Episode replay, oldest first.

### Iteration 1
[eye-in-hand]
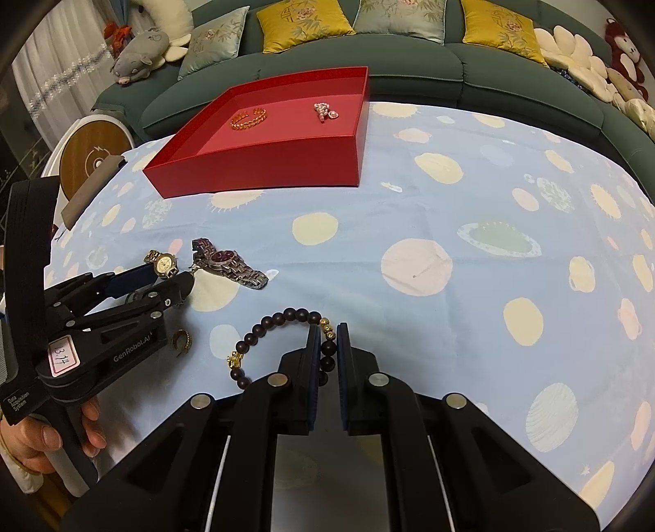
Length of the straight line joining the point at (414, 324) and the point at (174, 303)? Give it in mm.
159
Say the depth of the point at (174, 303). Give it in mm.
152
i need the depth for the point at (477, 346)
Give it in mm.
124
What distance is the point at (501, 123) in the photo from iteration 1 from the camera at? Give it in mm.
249

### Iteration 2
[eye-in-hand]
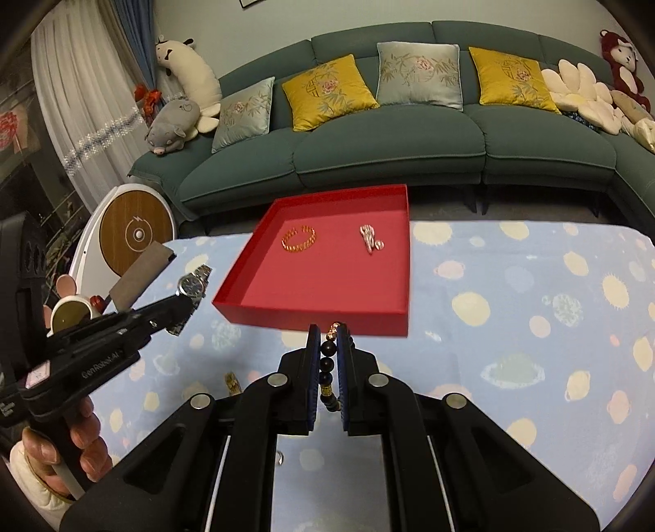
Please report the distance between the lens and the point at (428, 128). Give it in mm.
732
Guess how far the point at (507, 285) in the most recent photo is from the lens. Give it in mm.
253
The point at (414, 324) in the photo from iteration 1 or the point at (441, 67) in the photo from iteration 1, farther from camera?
point at (441, 67) in the photo from iteration 1

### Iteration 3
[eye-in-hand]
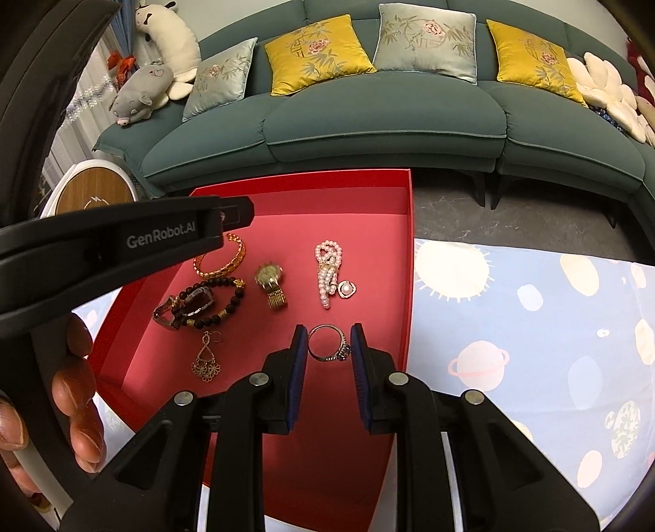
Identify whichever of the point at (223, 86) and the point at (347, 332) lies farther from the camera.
point at (223, 86)
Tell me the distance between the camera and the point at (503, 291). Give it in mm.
156
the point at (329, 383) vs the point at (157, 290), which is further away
point at (157, 290)
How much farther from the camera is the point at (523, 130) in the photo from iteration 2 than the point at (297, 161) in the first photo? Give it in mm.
398
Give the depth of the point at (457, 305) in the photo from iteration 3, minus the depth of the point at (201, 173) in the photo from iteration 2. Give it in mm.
-926
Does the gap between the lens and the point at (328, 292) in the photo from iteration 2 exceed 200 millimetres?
Yes.
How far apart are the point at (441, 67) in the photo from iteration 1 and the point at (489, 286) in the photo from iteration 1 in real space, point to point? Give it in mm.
809
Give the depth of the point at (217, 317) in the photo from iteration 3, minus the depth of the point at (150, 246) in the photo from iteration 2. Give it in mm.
-390
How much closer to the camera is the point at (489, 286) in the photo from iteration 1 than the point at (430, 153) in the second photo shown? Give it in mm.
584
